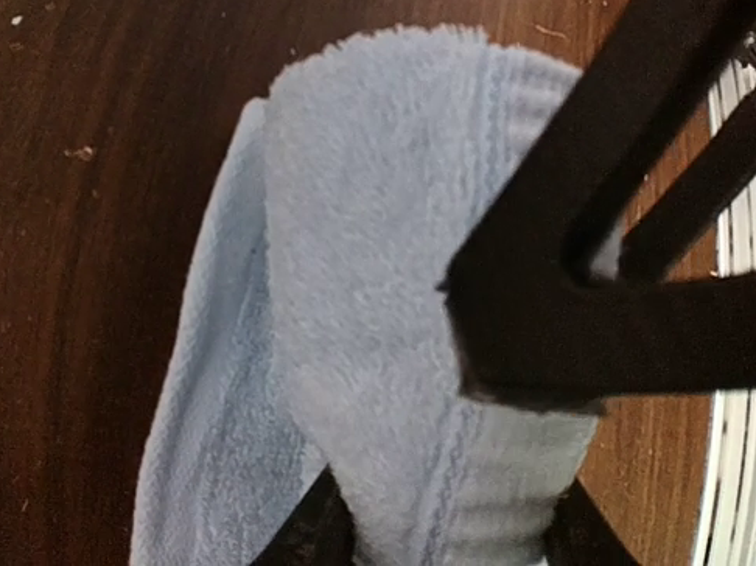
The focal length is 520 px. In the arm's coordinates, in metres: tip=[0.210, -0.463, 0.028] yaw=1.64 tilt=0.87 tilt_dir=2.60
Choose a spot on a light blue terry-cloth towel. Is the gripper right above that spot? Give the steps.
Light blue terry-cloth towel: pixel (313, 359)
Spot straight below the gripper: (385, 457)
Gap right in the image ≈ -0.032 m
Gap up in the image ≈ 0.024 m
Image right, in the arm's axes = (cos(yaw), sin(yaw)) = (cos(1.64), sin(1.64)) = (-0.069, 0.998)
Image up, in the arm's axes = (-sin(yaw), cos(yaw)) = (-0.998, -0.069)
Move = gap right * image right + gap up * image up = -0.032 * (-0.069, 0.998) + 0.024 * (-0.998, -0.069) = (-0.022, -0.034) m
New position = tip + move = (0.210, -0.463) + (-0.022, -0.034) = (0.188, -0.497) m
Distance to move = sqrt((-0.022)^2 + (-0.034)^2) = 0.040 m
Lined up (within 0.02 m)? 0.040 >= 0.02, so no
